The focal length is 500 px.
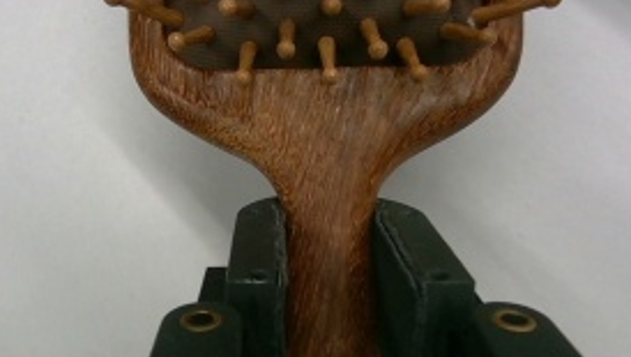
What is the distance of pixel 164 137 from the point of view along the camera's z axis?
5.73 inches

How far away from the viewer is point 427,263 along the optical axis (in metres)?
0.073

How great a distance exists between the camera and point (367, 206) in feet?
0.294

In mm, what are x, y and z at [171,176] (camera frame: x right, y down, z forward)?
(-41, -1, 142)

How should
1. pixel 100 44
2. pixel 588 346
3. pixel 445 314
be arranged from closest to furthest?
1. pixel 445 314
2. pixel 588 346
3. pixel 100 44

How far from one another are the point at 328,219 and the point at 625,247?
0.331 ft

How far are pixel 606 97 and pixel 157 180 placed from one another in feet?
0.449

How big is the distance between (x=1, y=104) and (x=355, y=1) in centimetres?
11.7

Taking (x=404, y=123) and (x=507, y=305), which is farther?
(x=404, y=123)

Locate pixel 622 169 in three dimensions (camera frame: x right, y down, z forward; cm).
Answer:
(8.9, -0.2, 15.1)

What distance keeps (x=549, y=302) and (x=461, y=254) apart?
0.026 m

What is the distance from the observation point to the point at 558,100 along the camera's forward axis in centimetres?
15.8

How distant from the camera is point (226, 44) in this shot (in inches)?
3.53

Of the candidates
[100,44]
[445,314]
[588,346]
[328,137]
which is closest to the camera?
[445,314]

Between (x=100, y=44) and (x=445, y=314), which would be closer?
(x=445, y=314)

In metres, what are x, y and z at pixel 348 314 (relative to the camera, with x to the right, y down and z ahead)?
(0.005, 0.023, 0.083)

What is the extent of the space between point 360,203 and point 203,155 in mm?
70

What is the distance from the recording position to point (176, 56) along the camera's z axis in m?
0.090

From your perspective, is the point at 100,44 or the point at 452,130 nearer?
the point at 452,130

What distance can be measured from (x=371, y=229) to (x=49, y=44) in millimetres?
125

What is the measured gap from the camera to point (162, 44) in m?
0.089

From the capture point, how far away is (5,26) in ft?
0.510

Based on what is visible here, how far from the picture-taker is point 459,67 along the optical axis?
0.093 metres
